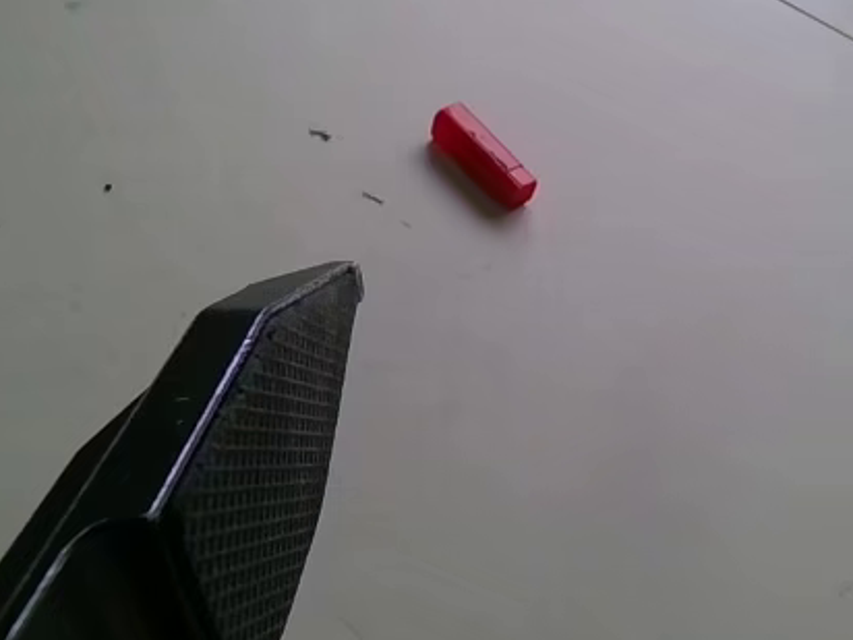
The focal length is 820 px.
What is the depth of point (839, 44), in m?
0.308
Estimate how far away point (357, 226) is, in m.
0.194
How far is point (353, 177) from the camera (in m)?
0.204
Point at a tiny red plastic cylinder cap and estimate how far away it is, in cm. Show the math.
Pixel: (460, 137)
Opposite edges: (437, 113), (525, 201)
Apparent span = √((525 - 437)² + (201 - 113)²) = 124 px
Real span ≈ 3.3 cm
Distance = focal length × real span / apparent span = 820 × 3.3 / 124 = 21.8 cm
